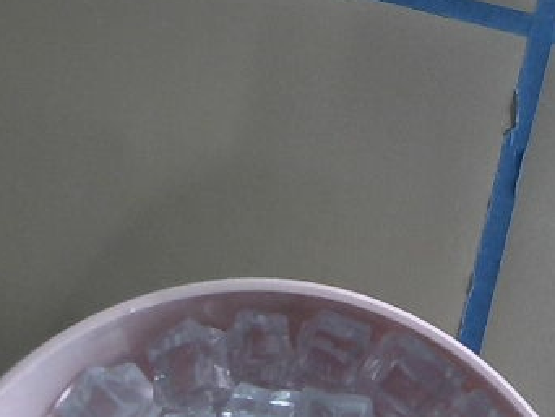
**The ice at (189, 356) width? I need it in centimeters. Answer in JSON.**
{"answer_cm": 2.4}

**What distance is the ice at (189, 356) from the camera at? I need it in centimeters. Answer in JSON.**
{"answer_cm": 25.4}

